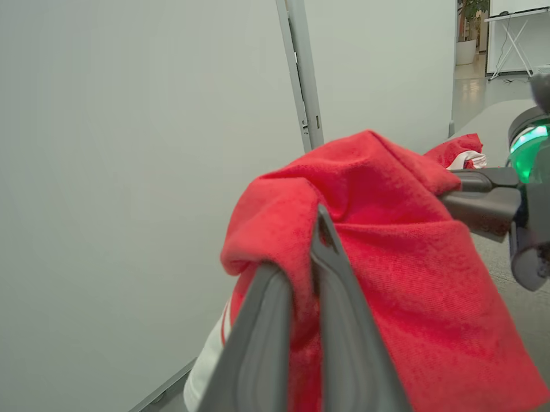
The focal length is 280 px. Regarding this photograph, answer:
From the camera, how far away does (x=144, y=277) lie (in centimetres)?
55.7

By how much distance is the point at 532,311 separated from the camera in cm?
32.6

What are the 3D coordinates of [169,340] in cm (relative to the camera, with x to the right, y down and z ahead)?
(-22.6, 29.1, 62.3)

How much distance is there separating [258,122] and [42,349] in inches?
22.74

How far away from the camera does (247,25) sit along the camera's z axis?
56.2 centimetres

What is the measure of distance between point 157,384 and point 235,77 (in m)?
0.69

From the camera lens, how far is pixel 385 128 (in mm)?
960

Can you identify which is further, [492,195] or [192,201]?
[192,201]

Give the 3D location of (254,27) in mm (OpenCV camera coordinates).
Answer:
(-44, -378, 573)

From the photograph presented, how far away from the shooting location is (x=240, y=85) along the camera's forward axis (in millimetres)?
588

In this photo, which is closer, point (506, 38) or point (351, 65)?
point (351, 65)

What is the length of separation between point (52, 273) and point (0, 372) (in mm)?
173

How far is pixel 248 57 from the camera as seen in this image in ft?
1.92

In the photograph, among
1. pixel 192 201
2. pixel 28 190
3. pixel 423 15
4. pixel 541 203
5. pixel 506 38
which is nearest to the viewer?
pixel 541 203

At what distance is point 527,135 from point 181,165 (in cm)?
52.1

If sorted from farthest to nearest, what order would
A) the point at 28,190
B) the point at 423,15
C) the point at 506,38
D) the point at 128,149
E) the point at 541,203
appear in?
the point at 506,38 → the point at 423,15 → the point at 128,149 → the point at 28,190 → the point at 541,203

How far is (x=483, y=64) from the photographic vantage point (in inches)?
130.34

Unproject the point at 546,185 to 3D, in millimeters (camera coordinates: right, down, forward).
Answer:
(140, -10, 128)

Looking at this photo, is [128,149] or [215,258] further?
[215,258]

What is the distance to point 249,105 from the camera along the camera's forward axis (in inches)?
24.11

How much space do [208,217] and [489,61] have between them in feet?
13.30

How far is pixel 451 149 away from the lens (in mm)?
478

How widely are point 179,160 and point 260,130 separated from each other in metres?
0.20
